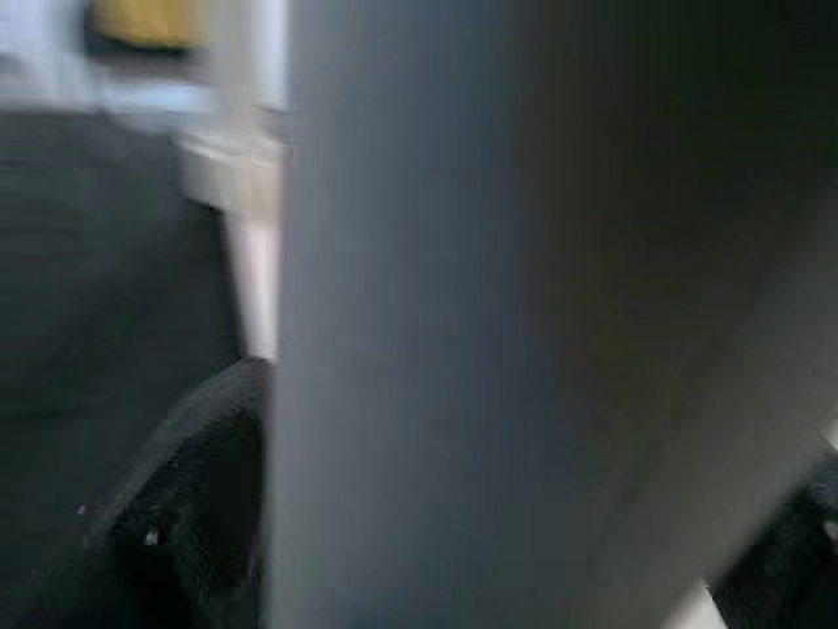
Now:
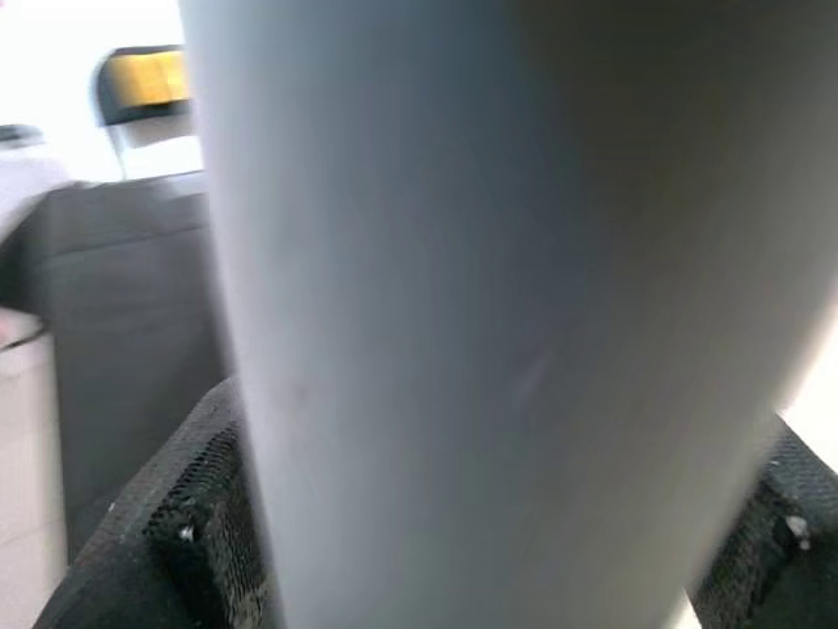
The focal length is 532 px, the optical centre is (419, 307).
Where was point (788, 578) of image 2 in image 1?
on the gripper
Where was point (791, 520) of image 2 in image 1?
on the gripper
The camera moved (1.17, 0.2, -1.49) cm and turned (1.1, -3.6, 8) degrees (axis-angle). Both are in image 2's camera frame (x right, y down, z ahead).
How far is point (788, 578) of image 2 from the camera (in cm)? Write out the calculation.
Same point in image 1: it moves with the camera, so can't triangulate
Depth ≈ 5.9 cm
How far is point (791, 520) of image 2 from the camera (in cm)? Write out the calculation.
Same point in image 1: it moves with the camera, so can't triangulate
Depth ≈ 5.8 cm
